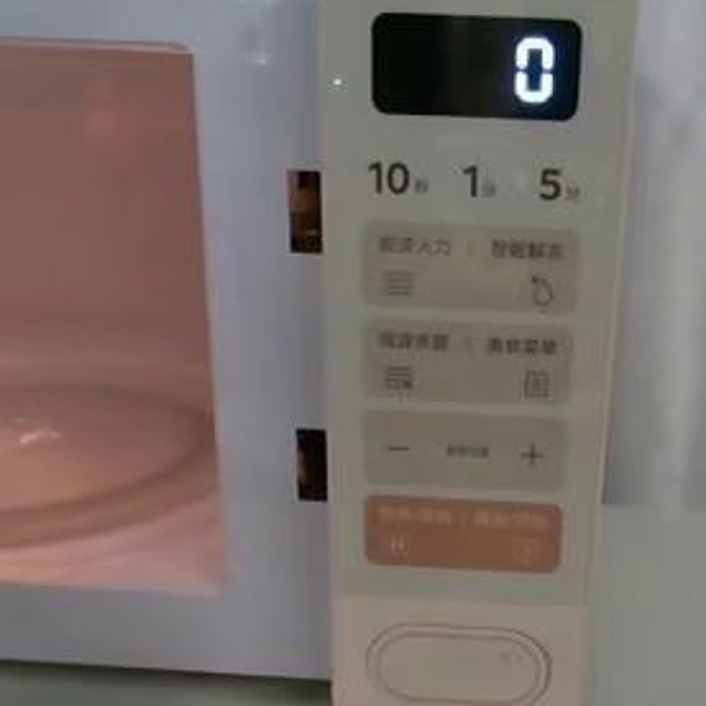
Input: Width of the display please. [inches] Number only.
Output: 0.9
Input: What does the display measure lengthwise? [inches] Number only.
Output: 2.1
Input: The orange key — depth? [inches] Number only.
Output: 12.0
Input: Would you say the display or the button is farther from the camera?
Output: button
